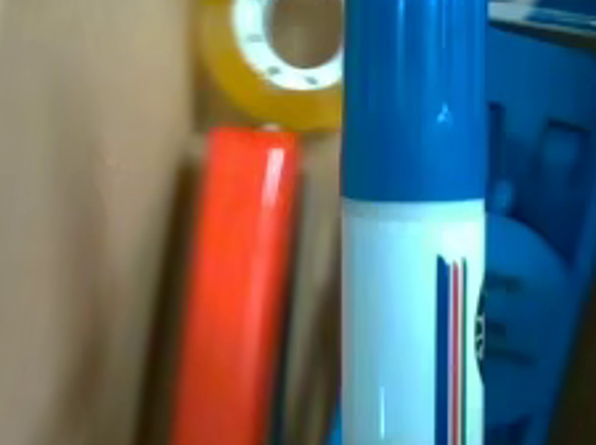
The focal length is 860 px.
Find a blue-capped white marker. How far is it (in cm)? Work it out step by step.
Pixel: (411, 162)
Edges: (343, 229), (483, 229)
Apparent span = 483 - 343 = 140 px
Actual span ~ 1.3 cm
Depth = focal length * actual span / apparent span = 860 * 1.3 / 140 = 8.0 cm
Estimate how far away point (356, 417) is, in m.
0.08
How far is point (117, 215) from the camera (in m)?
0.20
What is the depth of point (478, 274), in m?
0.08
